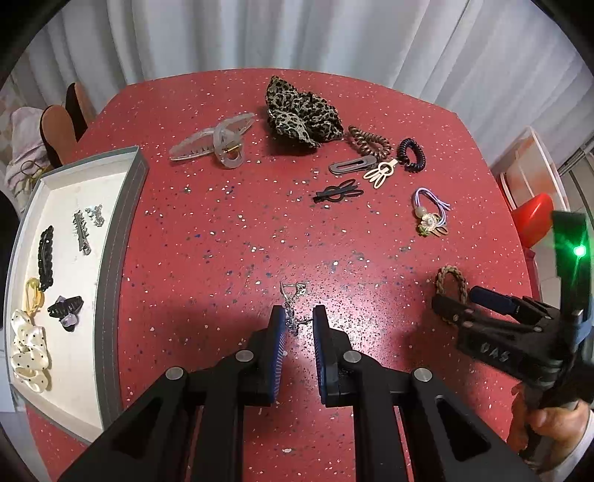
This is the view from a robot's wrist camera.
[request] The tray at pixel (111, 260) is how far from the camera, in cm?
[reply] 14.6 centimeters
[request] What distance is there between the earring at pixel (293, 304) and the surface at (273, 103), in cm?
[reply] 22.3 centimeters
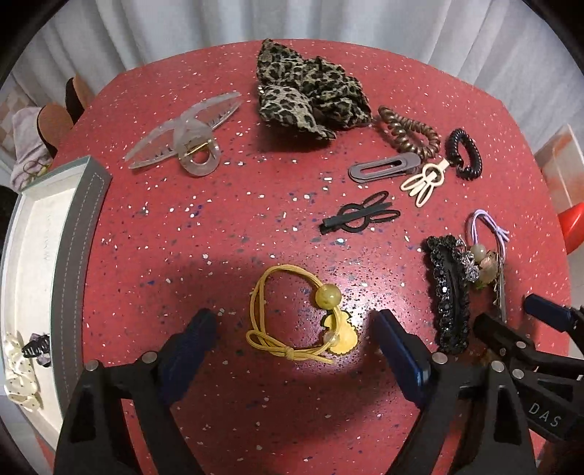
[request] The surface at (131, 196) is how far from the camera, in cm?
[reply] 14.2 centimeters
[request] What distance is there between the surface at (180, 386) and the surface at (303, 177), in cm?
[reply] 13.5 centimeters
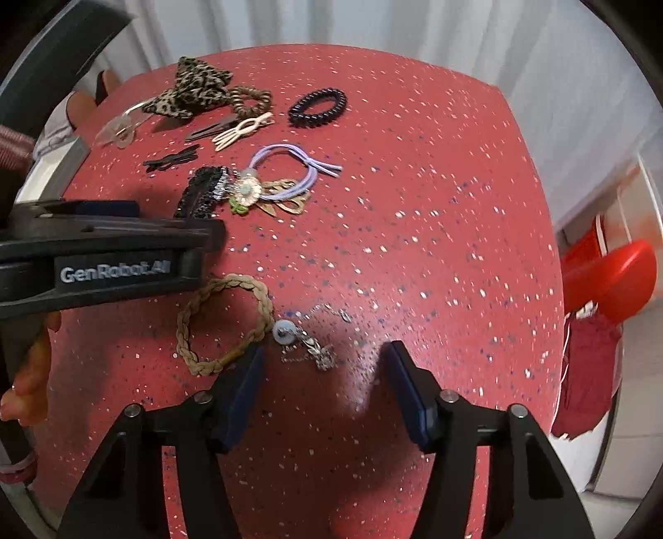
[request] The white bead at pixel (284, 332) is how far from the camera, in cm?
[reply] 12.6 centimeters
[request] What distance is there between the white bead at pixel (284, 332) and the surface at (202, 120), in cm?
[reply] 22.5 centimeters
